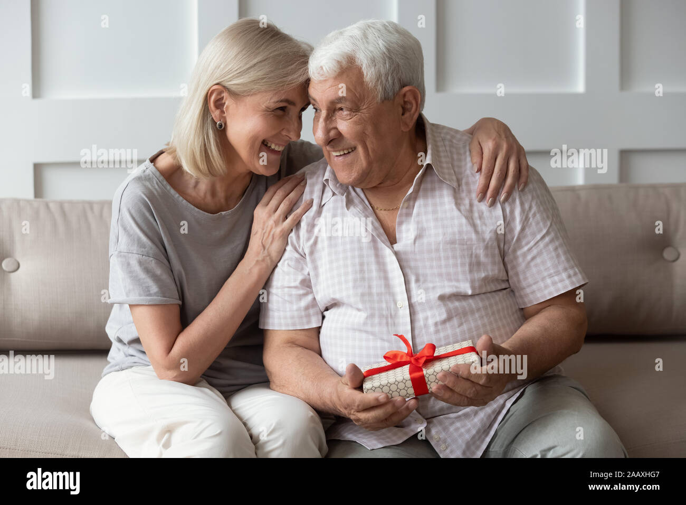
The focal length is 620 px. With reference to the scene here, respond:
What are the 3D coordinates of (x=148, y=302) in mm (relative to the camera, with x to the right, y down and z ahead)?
(-425, 110, 1351)

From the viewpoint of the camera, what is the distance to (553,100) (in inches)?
88.2

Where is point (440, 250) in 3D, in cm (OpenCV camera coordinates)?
(22, 0, 141)

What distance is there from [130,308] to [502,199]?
2.92 feet

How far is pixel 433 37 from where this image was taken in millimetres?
2193

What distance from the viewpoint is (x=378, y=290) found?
1402 millimetres

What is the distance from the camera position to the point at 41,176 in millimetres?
2242

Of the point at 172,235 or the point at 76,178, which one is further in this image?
the point at 76,178

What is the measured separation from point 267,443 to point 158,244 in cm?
51

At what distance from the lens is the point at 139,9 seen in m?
2.18

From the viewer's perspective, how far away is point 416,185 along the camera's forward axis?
1.46 meters

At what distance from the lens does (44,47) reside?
2.18m

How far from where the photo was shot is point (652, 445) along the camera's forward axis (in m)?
1.38

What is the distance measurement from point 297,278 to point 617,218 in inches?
40.9

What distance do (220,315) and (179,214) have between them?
0.87ft

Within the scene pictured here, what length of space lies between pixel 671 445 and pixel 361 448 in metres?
0.70

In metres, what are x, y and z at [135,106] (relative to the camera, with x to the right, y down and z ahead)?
(-0.73, -0.51, 2.18)

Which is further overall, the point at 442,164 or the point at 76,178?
the point at 76,178

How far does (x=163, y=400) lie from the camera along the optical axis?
4.37ft

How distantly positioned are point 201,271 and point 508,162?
2.51 feet

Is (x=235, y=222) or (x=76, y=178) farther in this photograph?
(x=76, y=178)
